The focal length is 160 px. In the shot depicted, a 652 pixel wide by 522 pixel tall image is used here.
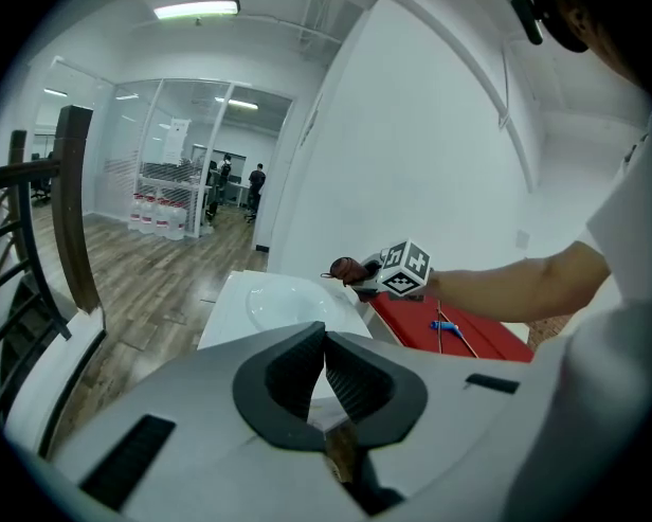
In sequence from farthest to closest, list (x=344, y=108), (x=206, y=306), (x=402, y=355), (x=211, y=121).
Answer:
(x=211, y=121) → (x=206, y=306) → (x=344, y=108) → (x=402, y=355)

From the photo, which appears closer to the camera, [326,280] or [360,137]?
[360,137]

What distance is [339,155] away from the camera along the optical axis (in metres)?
0.443

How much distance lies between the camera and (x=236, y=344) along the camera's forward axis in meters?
0.072

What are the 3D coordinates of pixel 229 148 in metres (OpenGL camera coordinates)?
(-2.929, 3.372, -3.744)

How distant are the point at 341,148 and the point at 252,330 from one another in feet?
1.738

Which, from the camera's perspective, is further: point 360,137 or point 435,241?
point 435,241

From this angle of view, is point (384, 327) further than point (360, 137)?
Yes

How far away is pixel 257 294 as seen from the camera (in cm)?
27.4

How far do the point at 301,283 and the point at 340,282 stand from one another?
32.3 centimetres

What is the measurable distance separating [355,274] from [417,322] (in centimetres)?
40.7

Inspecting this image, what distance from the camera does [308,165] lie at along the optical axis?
0.437 meters

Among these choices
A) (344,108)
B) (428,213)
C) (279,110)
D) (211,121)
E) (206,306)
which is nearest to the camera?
(344,108)

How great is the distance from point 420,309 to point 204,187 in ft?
9.344

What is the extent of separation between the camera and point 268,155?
4.117 meters

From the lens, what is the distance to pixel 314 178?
0.456 meters

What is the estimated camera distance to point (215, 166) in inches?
97.64

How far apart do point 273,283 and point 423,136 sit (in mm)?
753

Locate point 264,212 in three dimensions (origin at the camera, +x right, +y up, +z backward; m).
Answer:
(-0.899, 0.704, -2.170)

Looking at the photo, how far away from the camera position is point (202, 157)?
163.6 centimetres

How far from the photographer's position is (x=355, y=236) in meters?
0.581

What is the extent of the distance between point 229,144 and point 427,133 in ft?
18.082

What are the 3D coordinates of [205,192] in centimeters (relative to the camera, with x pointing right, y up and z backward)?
(-203.1, 114.7, -218.1)
